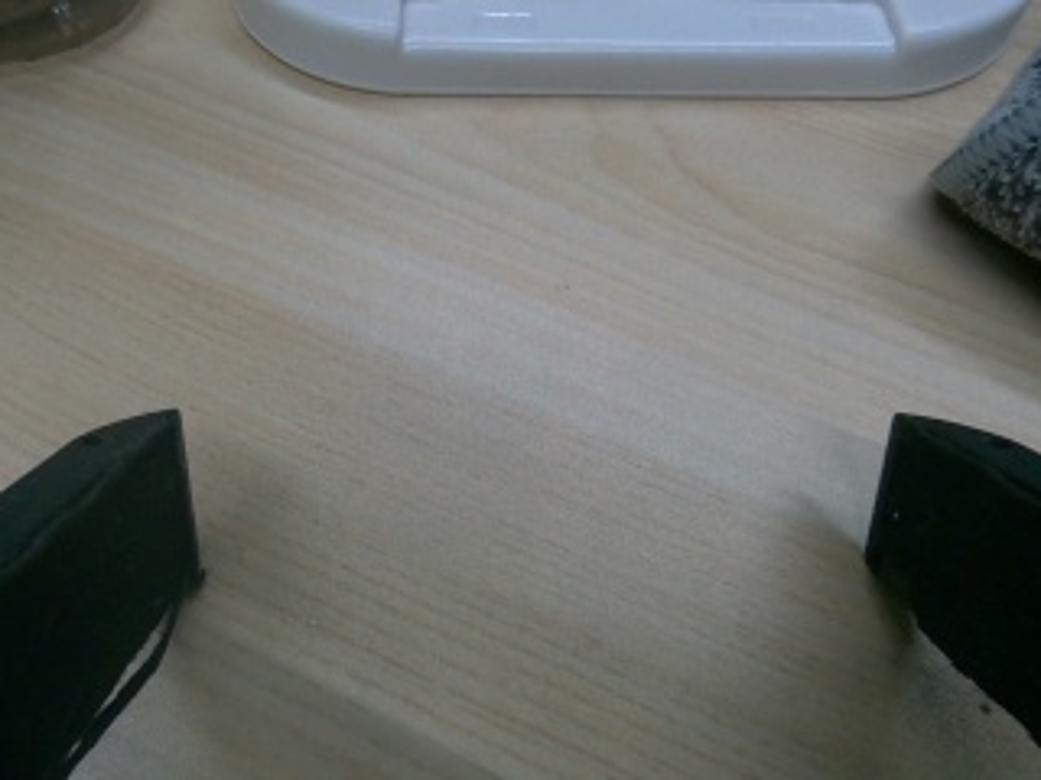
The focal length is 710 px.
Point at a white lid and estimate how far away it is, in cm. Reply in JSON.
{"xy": [489, 47], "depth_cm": 13.2}
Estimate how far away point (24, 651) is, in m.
0.056
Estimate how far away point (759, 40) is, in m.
0.132
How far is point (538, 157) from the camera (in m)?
0.132
